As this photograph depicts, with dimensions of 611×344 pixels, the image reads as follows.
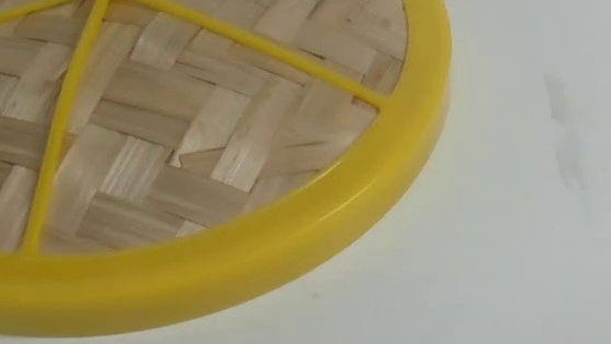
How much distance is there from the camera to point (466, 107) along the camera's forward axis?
1.092 feet

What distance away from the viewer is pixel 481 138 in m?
0.322

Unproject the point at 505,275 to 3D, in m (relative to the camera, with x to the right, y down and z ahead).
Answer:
(0.057, 0.029, 0.281)

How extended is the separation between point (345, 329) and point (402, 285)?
0.85 inches

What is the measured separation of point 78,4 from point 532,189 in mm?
161

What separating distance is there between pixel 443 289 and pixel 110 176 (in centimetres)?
10.0

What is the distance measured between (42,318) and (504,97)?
0.166 meters

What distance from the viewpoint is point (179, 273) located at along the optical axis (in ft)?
0.878

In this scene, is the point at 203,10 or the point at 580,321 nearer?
the point at 580,321

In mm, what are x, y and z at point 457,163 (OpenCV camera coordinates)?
(48, -3, 314)

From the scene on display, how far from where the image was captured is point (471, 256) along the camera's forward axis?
11.32 inches

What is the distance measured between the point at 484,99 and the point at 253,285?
0.361 ft

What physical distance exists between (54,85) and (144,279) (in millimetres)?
76

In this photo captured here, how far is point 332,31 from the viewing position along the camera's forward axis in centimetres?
32.2

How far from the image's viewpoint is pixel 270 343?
0.893 ft

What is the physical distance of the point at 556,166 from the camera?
31.0cm

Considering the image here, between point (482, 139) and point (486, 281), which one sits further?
point (482, 139)

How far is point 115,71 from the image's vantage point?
1.006 ft

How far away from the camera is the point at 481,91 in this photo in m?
0.338

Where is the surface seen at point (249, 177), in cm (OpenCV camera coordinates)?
(-1.6, 0.2, 28.3)

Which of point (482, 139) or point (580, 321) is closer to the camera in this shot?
point (580, 321)
